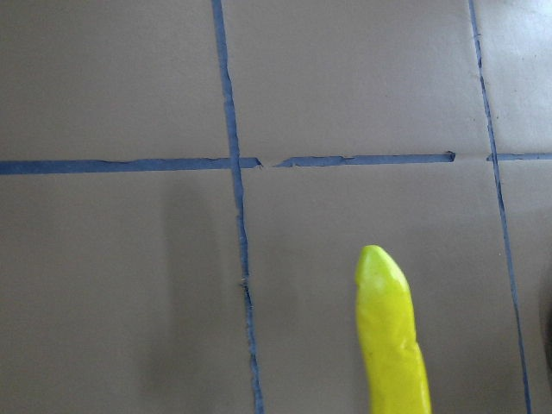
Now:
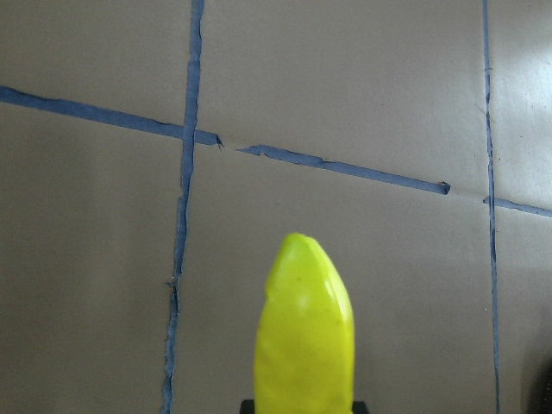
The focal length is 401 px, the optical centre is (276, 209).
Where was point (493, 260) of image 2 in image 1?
[502, 209]
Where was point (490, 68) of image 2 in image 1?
[478, 34]
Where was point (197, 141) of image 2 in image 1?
[242, 167]
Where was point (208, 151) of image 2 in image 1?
[251, 173]
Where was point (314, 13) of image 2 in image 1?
[315, 29]
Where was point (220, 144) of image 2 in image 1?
[260, 165]
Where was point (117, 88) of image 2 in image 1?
[175, 139]
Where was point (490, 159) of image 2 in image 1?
[488, 119]
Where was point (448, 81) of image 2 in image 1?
[441, 57]
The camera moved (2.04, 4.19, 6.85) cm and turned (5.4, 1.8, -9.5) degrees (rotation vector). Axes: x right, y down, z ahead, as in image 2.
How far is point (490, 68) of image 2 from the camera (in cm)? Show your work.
Match in image 1: (478, 34)
Lens distortion: small
Without the rotation = (478, 34) rotated by (-5.4, -1.8, 9.5) degrees = (478, 112)
Parallax in y = 112 − 68 = 44 px
Pixels from centre = 112 − 209 = -97 px
Depth = (focal length × move down − pixels from centre × move ahead) / parallax = (401 × 4.19 − (-97) × 6.85) / 44 = (1680.19 − (-664.45)) / 44 = 2344.64 / 44 = 53.3 cm
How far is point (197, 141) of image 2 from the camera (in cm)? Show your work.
Match in image 1: (242, 167)
Lens distortion: small
Without the rotation = (242, 167) rotated by (-5.4, -1.8, 9.5) degrees = (234, 199)
Parallax in y = 199 − 141 = 58 px
Pixels from centre = 199 − 209 = -10 px
Depth = (focal length × move down − pixels from centre × move ahead) / parallax = (401 × 4.19 − (-10) × 6.85) / 58 = (1680.19 − (-68.5)) / 58 = 1748.69 / 58 = 30.1 cm
